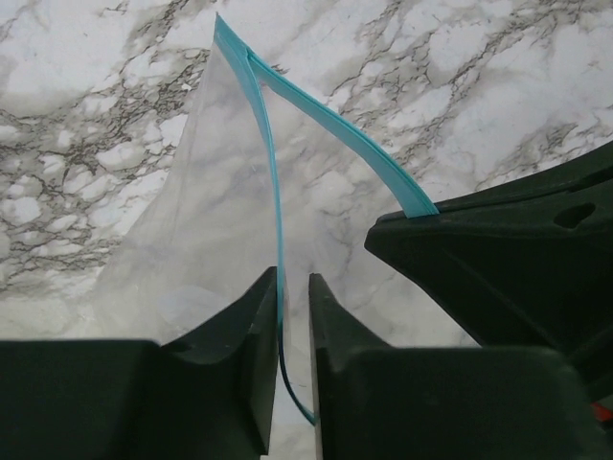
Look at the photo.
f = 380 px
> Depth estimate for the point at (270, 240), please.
about 34.5 cm
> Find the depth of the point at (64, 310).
about 32.0 cm
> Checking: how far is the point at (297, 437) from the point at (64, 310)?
about 23.8 cm
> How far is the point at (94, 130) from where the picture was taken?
about 32.2 cm
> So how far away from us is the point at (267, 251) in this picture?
about 34.5 cm
